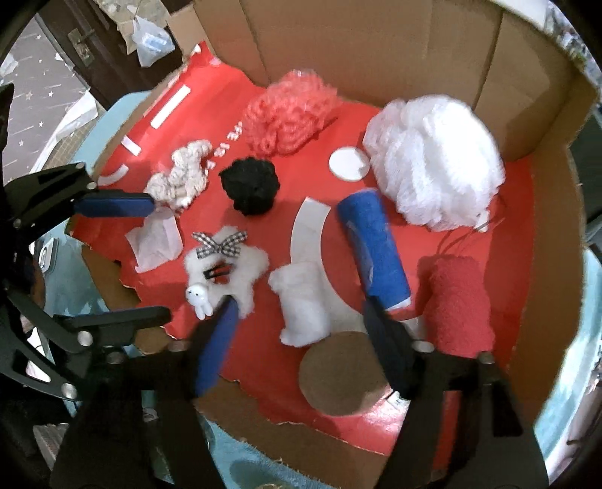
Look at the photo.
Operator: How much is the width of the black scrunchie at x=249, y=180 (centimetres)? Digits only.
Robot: 3.6
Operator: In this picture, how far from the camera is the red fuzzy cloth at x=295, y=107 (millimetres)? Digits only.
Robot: 137
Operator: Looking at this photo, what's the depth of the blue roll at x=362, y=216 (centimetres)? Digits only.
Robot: 13.7
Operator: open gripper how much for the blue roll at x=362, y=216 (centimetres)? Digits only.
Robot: 2.6
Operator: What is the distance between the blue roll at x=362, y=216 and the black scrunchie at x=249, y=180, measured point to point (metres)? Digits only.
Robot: 0.074
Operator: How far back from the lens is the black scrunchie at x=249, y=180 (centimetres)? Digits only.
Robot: 14.2
